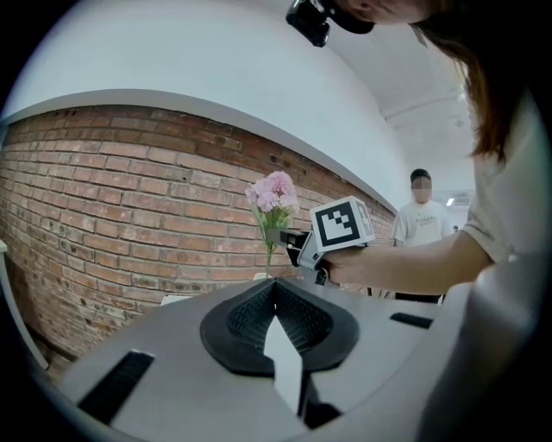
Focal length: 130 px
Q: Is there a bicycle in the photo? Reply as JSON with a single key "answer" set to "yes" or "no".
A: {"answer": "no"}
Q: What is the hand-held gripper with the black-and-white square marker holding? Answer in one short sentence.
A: It is holding the stem of some pink flowers.
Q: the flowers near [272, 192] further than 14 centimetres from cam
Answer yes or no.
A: yes
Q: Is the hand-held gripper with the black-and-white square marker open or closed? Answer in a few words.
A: Closed on a stem
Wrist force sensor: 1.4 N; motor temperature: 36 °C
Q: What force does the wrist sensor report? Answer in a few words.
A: 1.4 N
